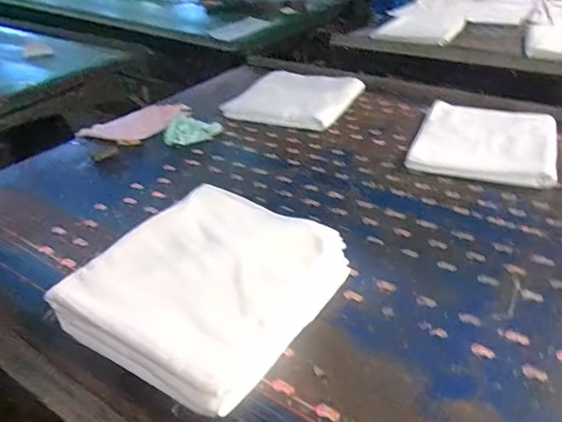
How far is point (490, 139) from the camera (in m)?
1.171
